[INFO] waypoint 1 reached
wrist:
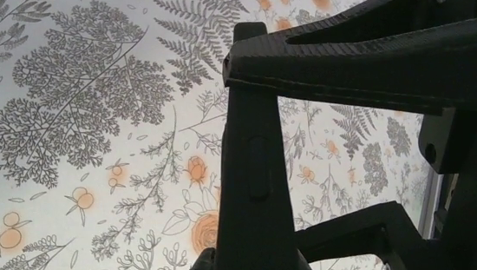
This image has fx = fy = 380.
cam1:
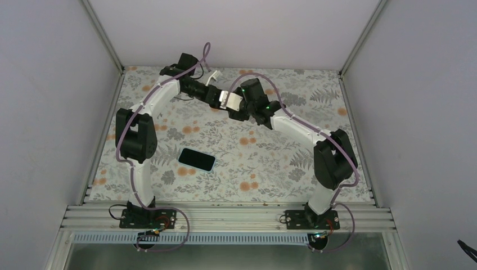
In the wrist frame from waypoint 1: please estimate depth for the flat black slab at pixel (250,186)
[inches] 2.8 inches
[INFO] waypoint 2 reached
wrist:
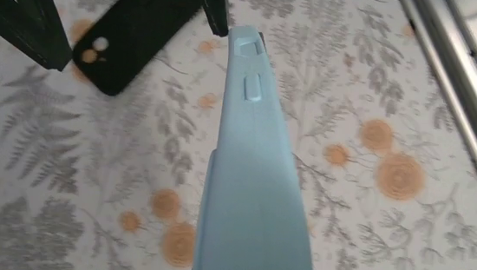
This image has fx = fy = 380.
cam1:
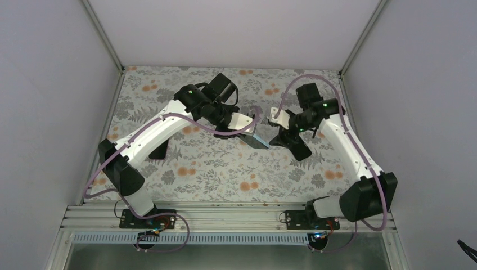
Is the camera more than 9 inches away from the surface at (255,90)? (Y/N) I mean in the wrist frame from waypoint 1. N
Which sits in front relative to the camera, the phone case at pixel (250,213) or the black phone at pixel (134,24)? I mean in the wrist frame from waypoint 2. the phone case
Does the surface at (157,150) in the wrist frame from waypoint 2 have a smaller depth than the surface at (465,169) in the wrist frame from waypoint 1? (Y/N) N
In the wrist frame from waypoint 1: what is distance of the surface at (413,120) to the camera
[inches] 22.9 inches
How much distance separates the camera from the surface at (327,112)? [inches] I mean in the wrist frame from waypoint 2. 13.5 inches
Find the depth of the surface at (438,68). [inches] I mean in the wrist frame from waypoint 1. 3.0 inches
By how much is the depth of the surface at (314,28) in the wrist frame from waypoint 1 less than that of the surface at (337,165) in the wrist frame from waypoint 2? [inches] 9.0 inches
